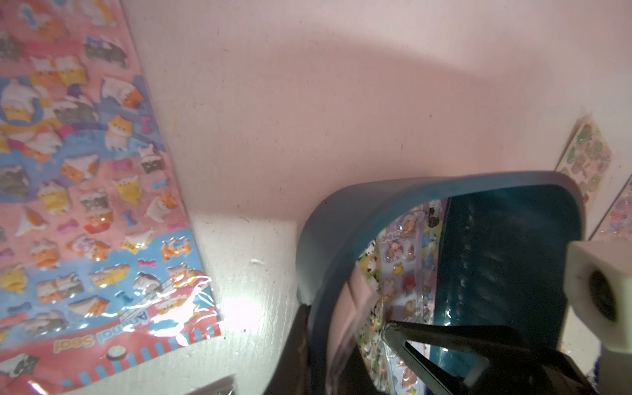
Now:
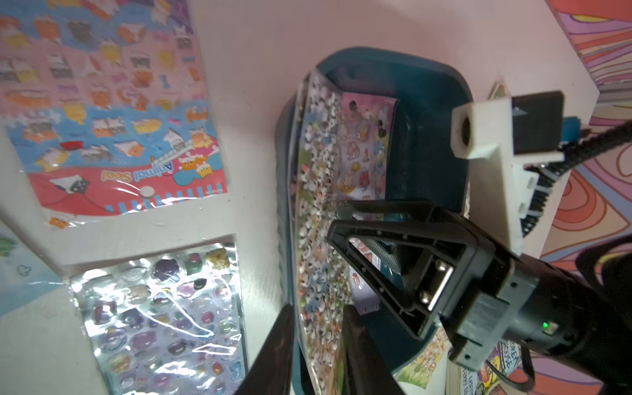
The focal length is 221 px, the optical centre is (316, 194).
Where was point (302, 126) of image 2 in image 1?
moved
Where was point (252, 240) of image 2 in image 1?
[257, 376]
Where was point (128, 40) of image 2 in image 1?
[76, 179]
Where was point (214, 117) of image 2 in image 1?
[198, 247]
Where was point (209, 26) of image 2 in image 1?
[186, 136]
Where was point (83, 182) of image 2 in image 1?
[30, 361]
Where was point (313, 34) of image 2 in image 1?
[328, 116]
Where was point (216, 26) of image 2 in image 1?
[196, 135]
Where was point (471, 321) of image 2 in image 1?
out of view
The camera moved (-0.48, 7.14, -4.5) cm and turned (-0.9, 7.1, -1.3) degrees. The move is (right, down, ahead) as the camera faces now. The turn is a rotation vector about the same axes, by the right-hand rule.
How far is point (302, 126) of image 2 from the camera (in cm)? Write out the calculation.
In image 1: it moved, so can't triangulate
Estimated depth ≈ 11.5 cm
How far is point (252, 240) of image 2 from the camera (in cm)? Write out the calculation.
In image 1: (257, 376)
Lens distortion: small, but non-square pixels can throw off triangulation
Estimated depth ≈ 18.3 cm
